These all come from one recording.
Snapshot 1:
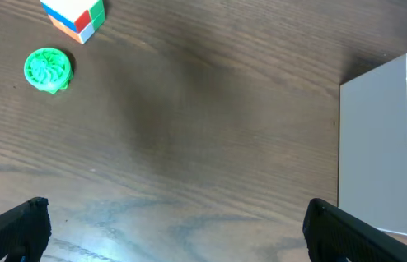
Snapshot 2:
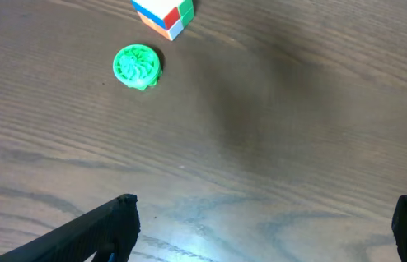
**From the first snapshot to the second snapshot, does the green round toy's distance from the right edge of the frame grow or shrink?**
Shrink.

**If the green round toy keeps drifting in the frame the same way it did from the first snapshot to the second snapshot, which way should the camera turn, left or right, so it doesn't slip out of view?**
Right.

